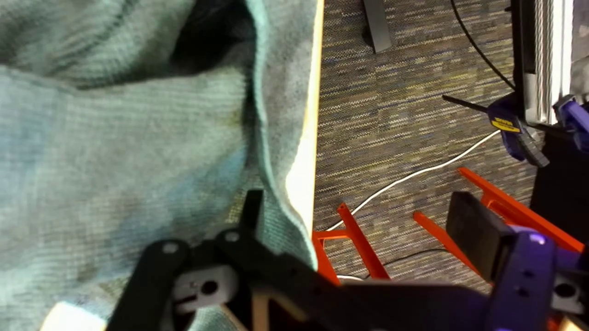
What's the z-distance of point (570, 274) from the camera?
A. 5.1 centimeters
B. 11.0 centimeters
B
Which is closest to the camera between point (83, 182) and point (447, 60)?
A. point (447, 60)
B. point (83, 182)
B
Which is the closer of the two, point (52, 226) or point (504, 213)?
A. point (504, 213)
B. point (52, 226)
B
